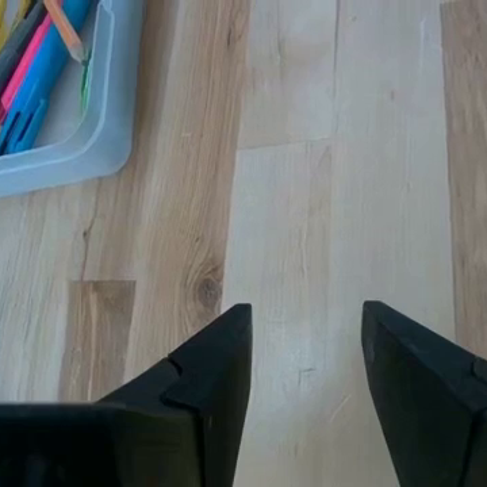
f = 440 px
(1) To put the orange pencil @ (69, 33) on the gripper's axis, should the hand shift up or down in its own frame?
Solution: up
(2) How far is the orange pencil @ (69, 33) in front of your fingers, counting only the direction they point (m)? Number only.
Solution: 0.162
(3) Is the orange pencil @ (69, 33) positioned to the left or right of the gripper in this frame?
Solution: left
